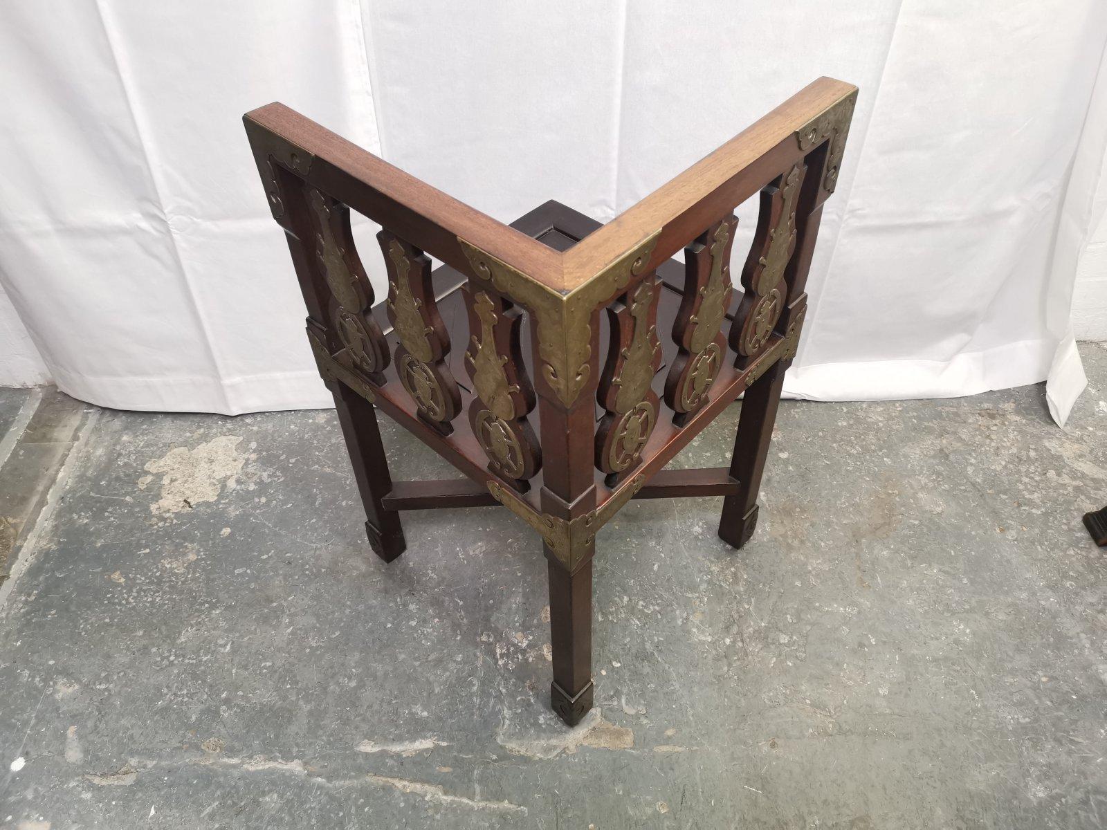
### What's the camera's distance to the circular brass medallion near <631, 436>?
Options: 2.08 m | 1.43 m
1.43 m

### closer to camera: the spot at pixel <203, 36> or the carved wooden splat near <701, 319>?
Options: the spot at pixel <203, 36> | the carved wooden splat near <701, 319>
the carved wooden splat near <701, 319>

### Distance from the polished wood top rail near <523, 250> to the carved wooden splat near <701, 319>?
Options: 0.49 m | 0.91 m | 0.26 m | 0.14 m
0.26 m

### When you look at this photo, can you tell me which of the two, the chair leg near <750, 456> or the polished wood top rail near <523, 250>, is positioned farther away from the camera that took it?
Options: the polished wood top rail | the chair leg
the chair leg

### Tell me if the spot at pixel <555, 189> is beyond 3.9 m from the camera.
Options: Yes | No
No

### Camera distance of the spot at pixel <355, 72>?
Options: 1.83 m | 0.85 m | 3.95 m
1.83 m

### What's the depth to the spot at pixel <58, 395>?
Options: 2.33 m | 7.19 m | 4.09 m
2.33 m

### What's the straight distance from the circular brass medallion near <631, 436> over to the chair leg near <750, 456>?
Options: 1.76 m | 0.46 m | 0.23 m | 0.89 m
0.46 m

